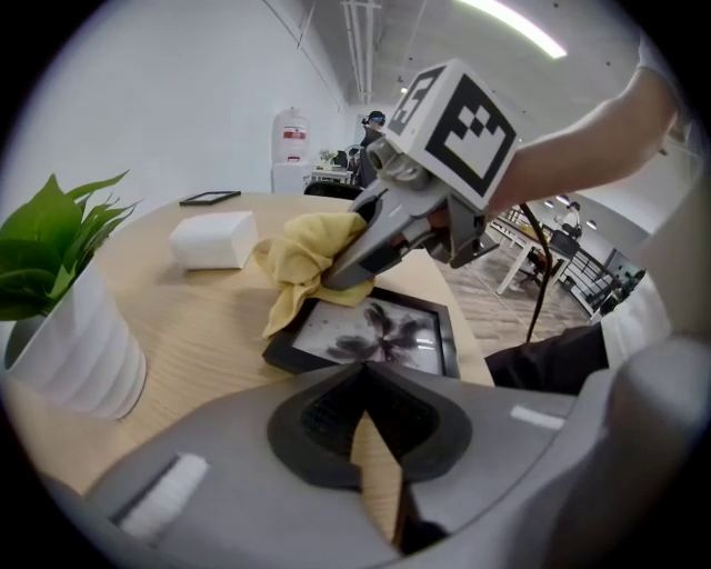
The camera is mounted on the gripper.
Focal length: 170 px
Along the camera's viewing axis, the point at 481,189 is 8 cm out.
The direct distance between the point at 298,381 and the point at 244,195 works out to 75 cm.
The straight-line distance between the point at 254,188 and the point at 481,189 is 154 cm.
